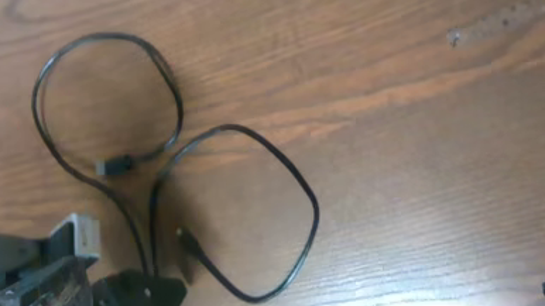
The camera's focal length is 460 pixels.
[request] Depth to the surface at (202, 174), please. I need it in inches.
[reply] About 18.2 inches.
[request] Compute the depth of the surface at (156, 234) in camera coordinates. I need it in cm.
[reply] About 48.0 centimeters.
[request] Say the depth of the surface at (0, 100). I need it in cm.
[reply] About 56.0 centimeters.
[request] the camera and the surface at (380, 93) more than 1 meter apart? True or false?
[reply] False.
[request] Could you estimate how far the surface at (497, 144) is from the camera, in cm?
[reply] About 36.5 centimeters.
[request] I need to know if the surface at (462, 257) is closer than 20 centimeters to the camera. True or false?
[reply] False.
